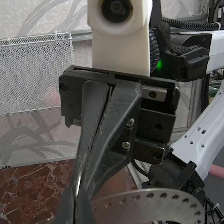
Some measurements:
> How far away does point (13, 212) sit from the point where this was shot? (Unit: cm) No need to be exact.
Maybe 45 centimeters.
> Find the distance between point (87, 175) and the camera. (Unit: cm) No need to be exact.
11 centimeters, roughly.
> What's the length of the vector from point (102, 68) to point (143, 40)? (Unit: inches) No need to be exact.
Somewhere around 2 inches.
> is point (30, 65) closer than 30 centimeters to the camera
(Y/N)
N.
